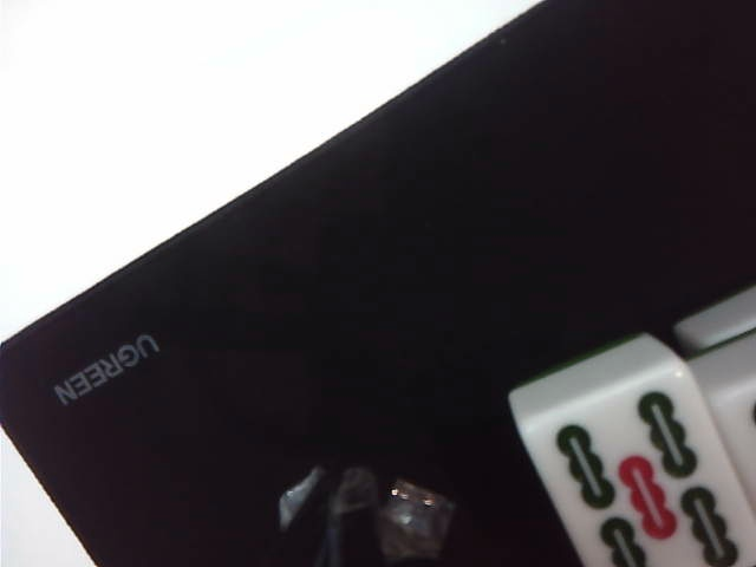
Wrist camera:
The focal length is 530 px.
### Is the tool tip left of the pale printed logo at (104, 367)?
No.

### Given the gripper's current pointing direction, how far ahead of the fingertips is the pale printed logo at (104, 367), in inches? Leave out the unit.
2.3

